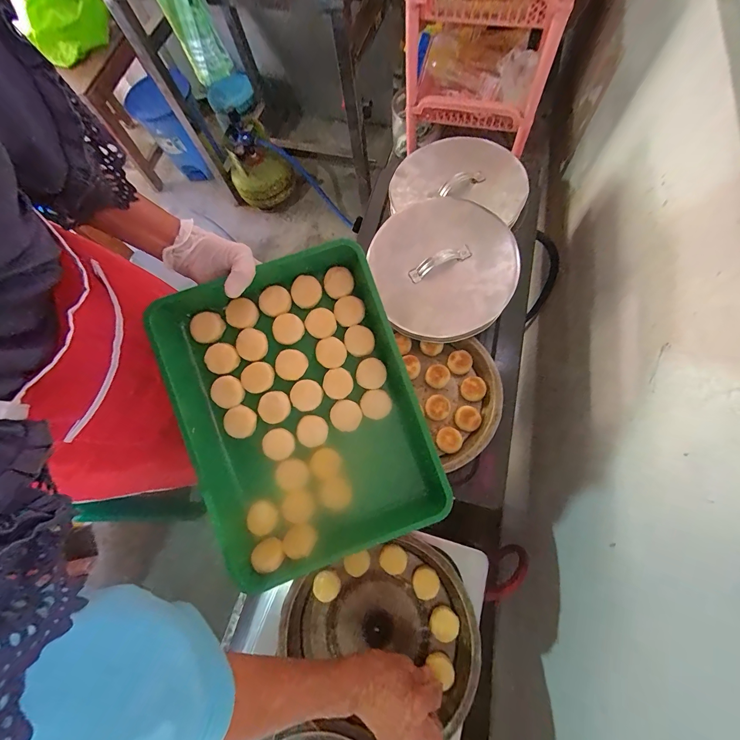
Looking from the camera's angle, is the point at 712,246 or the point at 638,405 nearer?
the point at 712,246

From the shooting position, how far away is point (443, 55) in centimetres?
77.2

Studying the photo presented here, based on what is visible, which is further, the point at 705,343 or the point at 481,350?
the point at 481,350

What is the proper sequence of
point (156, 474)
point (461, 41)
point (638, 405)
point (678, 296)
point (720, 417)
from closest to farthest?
point (720, 417) → point (678, 296) → point (638, 405) → point (156, 474) → point (461, 41)

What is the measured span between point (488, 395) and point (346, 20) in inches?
38.09

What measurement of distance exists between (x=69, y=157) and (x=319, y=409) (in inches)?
12.59

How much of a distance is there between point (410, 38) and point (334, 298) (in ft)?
1.98

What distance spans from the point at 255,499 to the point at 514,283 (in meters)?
0.49

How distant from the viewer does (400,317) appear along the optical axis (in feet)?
1.80

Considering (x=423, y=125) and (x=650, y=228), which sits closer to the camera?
(x=650, y=228)

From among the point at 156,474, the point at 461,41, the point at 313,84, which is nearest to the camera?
the point at 156,474

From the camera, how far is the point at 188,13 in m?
0.80

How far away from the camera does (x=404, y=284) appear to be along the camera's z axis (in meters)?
0.57

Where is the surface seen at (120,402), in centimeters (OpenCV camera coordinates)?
(-31.9, 4.2, 42.2)

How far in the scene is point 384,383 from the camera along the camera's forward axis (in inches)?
17.18

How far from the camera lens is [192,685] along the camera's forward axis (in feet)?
0.85

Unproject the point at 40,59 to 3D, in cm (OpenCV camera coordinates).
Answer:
(-21.2, -20.0, 21.3)

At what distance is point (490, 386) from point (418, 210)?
33.9 cm

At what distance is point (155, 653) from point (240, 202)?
159.2cm

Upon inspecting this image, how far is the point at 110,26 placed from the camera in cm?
127.2

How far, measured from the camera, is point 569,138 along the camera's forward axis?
875 millimetres

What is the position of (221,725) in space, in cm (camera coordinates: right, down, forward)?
(-12.0, 28.6, 26.6)

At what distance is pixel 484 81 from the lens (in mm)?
736
